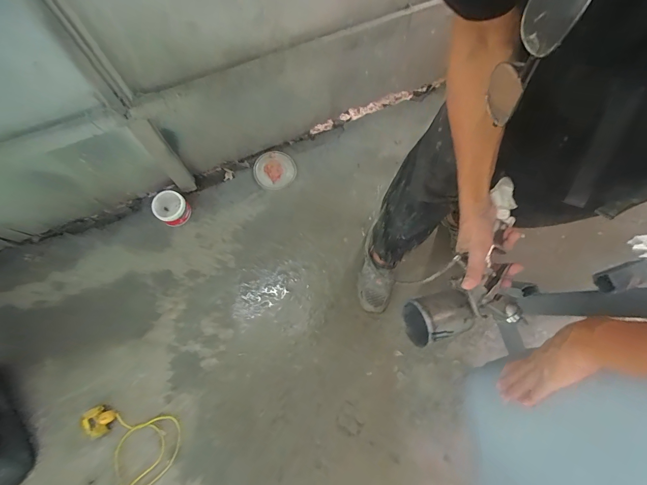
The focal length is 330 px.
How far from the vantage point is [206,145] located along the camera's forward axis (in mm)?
1039

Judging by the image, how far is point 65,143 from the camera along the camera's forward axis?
2.630 feet

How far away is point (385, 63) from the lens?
42.90 inches

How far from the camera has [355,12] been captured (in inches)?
33.32

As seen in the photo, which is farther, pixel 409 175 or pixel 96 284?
pixel 96 284

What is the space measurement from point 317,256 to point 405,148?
524 mm

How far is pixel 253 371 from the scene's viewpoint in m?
1.062

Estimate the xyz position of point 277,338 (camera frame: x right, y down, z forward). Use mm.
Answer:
(-153, 321, 1097)

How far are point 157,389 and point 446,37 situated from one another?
1.435m

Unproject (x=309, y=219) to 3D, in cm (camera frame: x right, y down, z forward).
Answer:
(-5.2, -8.1, 118.5)

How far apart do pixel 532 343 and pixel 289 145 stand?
106.0 cm

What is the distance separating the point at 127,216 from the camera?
1117mm

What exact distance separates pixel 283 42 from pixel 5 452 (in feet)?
4.460

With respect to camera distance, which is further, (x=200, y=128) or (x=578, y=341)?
(x=200, y=128)

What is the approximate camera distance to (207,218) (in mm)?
1144

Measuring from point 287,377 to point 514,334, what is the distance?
0.705 m

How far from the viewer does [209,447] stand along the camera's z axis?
992 mm

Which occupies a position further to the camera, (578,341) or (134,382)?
(134,382)

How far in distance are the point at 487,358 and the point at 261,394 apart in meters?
0.755

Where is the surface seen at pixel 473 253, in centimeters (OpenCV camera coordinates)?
(22.2, 1.7, 48.9)

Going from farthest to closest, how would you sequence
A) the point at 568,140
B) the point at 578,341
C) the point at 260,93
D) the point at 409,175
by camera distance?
the point at 260,93 → the point at 409,175 → the point at 568,140 → the point at 578,341

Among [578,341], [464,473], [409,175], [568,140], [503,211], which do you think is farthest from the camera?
[464,473]

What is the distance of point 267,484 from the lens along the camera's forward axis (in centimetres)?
97.3
